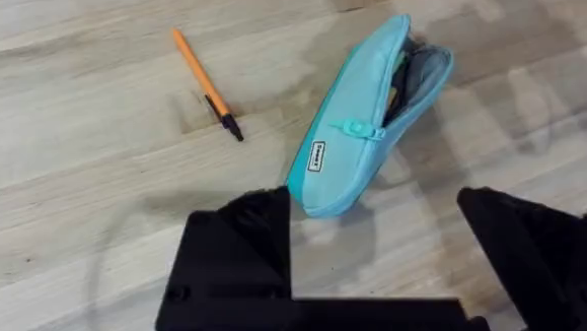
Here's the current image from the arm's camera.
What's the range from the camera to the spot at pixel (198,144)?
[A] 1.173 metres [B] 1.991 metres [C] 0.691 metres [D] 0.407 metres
D
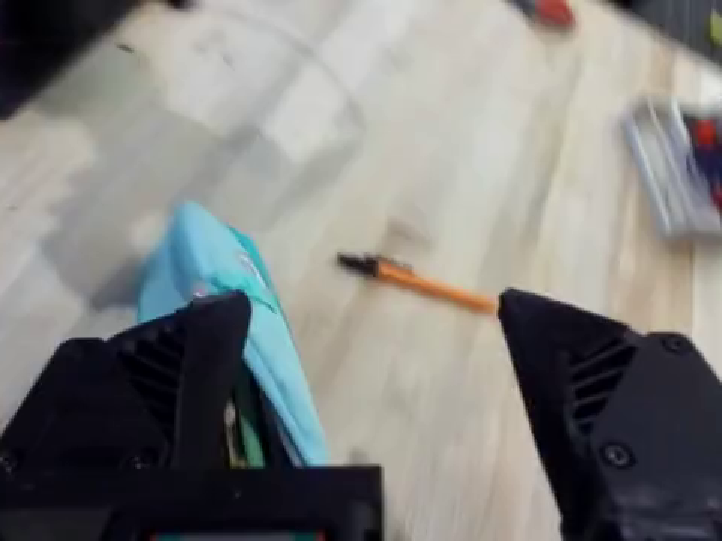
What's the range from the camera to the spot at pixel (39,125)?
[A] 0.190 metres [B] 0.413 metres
B
